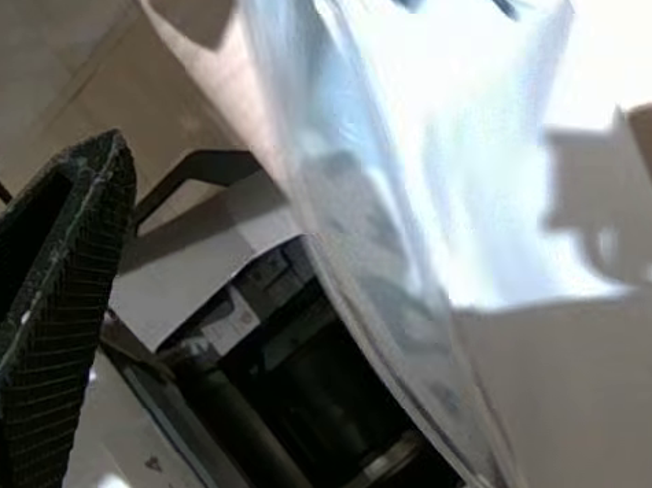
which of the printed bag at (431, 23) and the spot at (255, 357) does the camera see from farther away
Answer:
the spot at (255, 357)
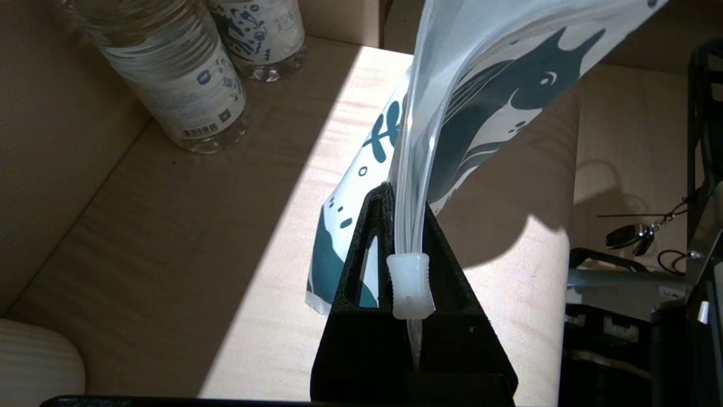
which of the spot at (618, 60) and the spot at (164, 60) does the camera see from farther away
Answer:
the spot at (618, 60)
